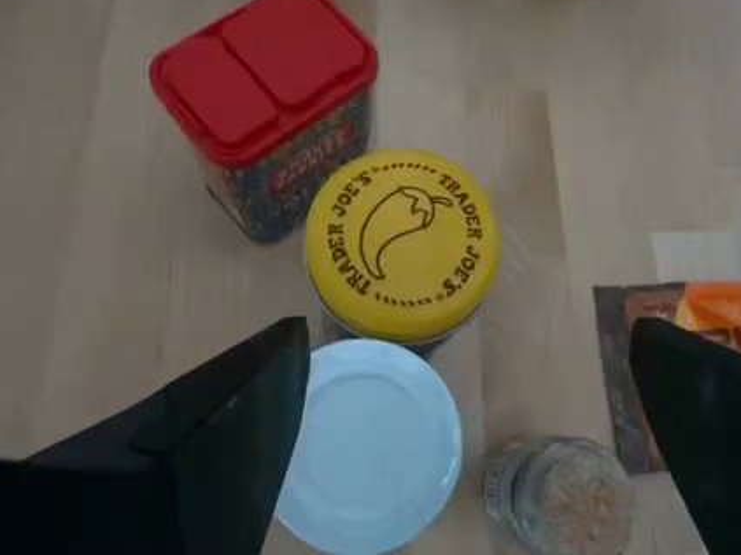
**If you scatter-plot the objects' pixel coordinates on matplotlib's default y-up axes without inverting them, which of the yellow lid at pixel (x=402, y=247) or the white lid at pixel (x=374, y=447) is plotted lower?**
the yellow lid

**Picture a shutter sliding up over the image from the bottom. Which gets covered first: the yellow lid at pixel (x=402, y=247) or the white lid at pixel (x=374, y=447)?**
the white lid

